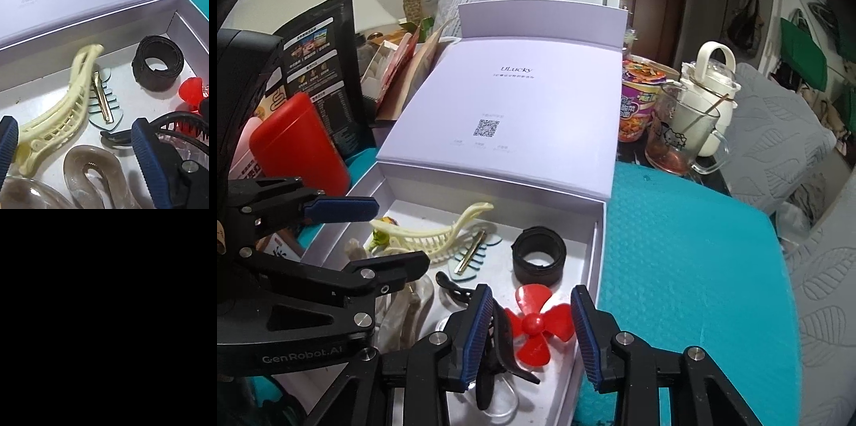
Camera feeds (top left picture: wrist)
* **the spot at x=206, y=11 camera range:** 24.1cm.
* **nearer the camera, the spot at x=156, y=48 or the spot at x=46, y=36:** The spot at x=46, y=36.
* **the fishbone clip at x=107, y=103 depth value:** 18.8cm.
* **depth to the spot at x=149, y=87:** 19.5cm.
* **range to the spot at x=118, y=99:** 19.5cm.
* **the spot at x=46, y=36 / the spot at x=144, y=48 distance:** 8.2cm.
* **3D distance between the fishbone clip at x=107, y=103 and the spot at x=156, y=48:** 6.4cm.
